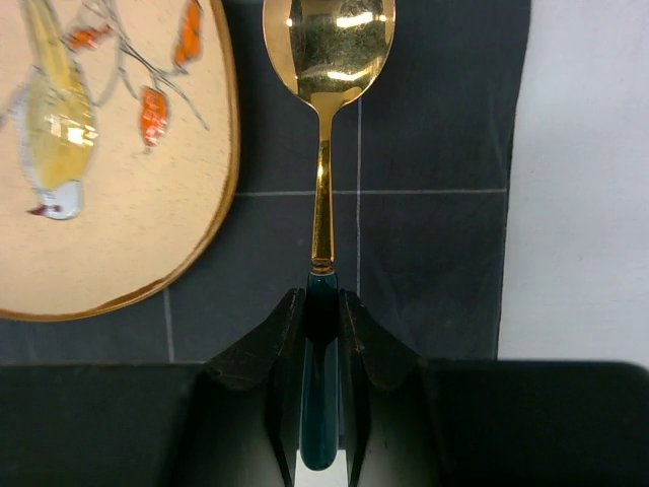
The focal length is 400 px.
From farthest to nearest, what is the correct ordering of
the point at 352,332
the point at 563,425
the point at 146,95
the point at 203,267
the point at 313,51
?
the point at 203,267
the point at 146,95
the point at 313,51
the point at 352,332
the point at 563,425

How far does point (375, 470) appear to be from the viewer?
0.062 meters

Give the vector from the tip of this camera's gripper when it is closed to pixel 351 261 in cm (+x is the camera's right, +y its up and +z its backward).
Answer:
(1.5, 1.1, -5.1)

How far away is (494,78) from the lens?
0.180m

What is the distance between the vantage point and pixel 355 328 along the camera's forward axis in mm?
101

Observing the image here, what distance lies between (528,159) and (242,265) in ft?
0.486

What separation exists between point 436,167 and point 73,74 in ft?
0.568

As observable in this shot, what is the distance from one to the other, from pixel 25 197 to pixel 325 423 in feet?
0.575

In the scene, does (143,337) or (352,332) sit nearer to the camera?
(352,332)

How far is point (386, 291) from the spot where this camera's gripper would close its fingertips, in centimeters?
6.3

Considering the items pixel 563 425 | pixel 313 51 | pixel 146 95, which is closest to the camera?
pixel 563 425

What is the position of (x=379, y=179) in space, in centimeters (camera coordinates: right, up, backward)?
(2.8, 3.0, -19.1)

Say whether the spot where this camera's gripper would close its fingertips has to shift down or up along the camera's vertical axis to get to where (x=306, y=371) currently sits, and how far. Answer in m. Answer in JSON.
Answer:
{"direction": "down", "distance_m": 0.023}

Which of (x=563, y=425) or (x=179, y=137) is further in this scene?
(x=179, y=137)

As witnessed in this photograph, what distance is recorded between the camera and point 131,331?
0.684 ft

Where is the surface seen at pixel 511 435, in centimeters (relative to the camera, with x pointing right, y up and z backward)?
(1.4, -1.5, -3.0)

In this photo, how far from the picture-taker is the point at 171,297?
20.5 cm

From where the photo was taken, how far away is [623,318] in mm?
204

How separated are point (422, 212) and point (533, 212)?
0.180 feet

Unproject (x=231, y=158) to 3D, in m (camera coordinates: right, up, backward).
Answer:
(-0.039, 0.036, -0.174)

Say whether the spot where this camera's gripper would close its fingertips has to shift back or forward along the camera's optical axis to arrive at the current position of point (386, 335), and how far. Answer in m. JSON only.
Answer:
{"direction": "back", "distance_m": 0.052}

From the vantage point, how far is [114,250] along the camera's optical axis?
19.2 cm

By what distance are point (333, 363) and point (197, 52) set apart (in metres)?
0.141

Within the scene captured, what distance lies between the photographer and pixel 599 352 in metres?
0.208

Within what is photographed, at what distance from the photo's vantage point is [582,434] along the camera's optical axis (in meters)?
0.030

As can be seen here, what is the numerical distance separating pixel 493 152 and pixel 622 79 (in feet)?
0.214
